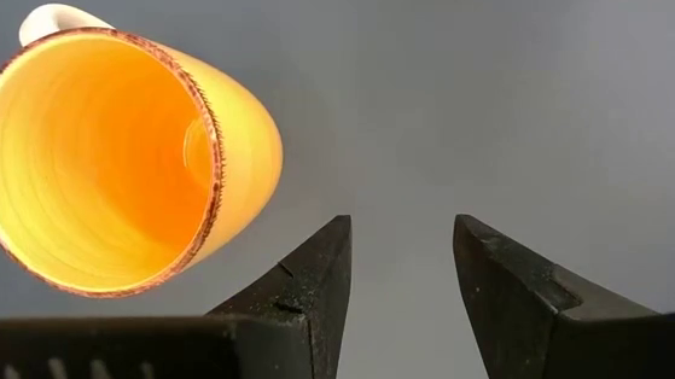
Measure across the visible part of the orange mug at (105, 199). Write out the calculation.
Actual size: about 8.7 cm
Endpoints: (68, 290), (169, 47)
Apparent size = sqrt((169 - 68)^2 + (290 - 47)^2) = 263 px
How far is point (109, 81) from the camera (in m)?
0.147
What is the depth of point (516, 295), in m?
0.073
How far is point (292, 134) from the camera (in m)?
0.225
